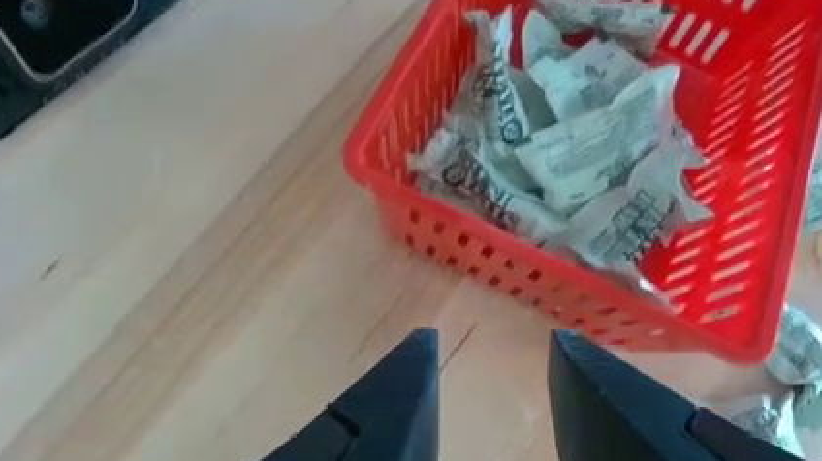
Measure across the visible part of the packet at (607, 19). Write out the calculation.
Actual size ≈ 4.6 cm
Endpoints: (540, 5), (661, 32)
Apparent size = √((661 − 540)² + (32 − 5)²) = 124 px
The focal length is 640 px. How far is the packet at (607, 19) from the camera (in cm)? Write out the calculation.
Distance from the camera = focal length × actual size ÷ apparent size = 640 × 4.6 ÷ 124 = 23.7 cm
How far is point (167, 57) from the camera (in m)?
0.21
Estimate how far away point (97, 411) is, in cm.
17.1
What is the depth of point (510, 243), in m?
0.15
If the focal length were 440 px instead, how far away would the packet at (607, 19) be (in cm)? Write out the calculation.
Distance from the camera = focal length × actual size ÷ apparent size = 440 × 4.6 ÷ 124 = 16.3 cm
